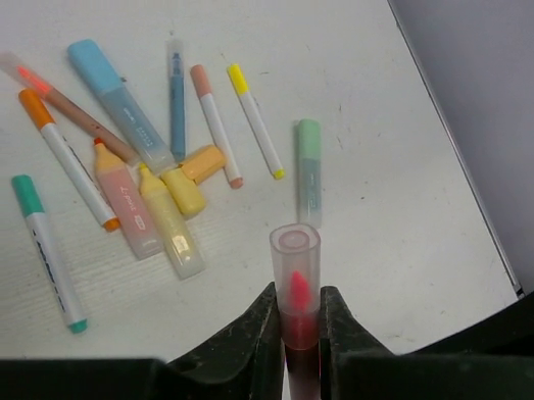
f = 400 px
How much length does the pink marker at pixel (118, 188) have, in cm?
10.2 cm
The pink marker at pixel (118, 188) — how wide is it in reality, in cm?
2.3 cm
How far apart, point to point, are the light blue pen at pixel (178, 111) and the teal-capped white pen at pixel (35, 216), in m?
0.147 m
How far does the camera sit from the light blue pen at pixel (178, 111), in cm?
36.2 cm
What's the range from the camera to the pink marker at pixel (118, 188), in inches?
12.6 in
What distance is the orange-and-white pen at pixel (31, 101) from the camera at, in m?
0.304 m
